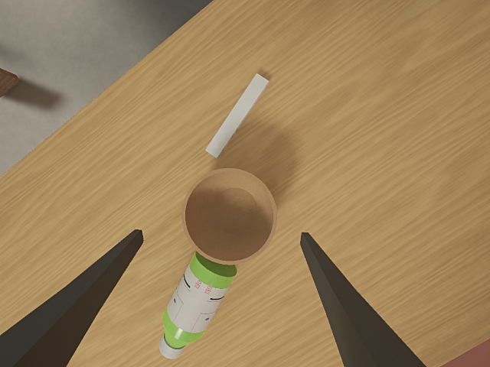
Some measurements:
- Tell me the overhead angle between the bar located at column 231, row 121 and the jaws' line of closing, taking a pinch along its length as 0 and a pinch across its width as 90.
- 56 degrees
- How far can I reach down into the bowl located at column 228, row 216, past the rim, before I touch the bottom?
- 4.4 centimetres
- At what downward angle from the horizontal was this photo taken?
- 84 degrees
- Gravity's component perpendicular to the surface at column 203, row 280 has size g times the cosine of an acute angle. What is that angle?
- 4 degrees
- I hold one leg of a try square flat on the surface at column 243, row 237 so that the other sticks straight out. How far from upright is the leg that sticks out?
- 48 degrees
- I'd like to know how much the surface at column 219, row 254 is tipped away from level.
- 82 degrees
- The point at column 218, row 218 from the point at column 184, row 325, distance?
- 12.1 centimetres
